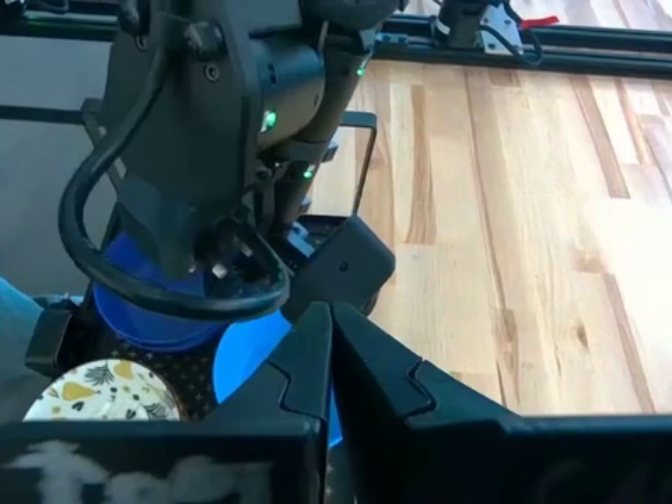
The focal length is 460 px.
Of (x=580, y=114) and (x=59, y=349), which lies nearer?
(x=59, y=349)

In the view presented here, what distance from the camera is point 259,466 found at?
34 millimetres

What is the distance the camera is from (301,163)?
0.759 ft

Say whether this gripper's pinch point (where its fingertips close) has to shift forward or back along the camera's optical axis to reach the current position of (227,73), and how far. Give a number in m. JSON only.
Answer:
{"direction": "forward", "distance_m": 0.031}

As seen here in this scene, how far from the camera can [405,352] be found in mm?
80

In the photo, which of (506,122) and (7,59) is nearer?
(506,122)

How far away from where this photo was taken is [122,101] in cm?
16.4

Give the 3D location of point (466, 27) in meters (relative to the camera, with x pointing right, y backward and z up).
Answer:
(0.165, -0.592, 0.286)

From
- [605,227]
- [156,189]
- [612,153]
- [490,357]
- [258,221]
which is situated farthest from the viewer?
[612,153]

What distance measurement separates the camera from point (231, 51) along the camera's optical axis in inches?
5.40

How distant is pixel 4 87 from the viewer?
160.8 cm

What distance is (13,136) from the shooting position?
1.47m

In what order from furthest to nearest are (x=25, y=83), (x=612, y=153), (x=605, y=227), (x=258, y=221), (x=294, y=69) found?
(x=25, y=83) > (x=612, y=153) > (x=605, y=227) > (x=258, y=221) > (x=294, y=69)

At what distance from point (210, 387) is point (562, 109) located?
21.03 inches

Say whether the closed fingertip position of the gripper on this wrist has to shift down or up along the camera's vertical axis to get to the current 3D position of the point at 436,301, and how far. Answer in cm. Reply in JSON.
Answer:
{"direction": "down", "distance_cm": 2.9}

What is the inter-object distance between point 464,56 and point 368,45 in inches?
18.23

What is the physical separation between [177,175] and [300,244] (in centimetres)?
9.8

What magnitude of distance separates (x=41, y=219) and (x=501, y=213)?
135.6 centimetres

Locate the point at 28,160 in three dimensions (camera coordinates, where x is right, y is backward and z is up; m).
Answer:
(-1.027, -1.427, 0.307)

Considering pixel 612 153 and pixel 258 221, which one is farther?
pixel 612 153

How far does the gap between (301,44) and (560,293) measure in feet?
1.29

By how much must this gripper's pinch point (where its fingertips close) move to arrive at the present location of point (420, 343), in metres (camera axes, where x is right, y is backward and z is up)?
(0.075, -0.311, -0.065)

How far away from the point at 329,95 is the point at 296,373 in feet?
0.55

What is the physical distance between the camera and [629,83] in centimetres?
63.1

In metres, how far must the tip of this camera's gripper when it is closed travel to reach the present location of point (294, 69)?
0.10

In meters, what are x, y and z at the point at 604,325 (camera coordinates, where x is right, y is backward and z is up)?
(0.250, -0.449, -0.069)

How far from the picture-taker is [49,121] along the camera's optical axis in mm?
1529
